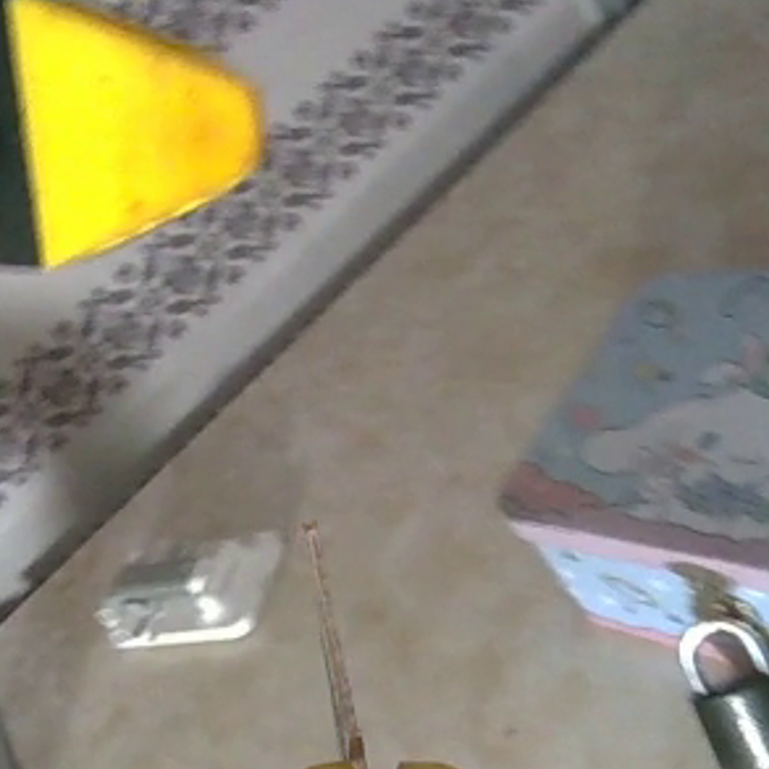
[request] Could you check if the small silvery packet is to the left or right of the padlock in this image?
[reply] Left.
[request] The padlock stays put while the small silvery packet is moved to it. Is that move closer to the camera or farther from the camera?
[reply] Closer.
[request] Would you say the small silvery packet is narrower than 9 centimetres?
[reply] Yes.
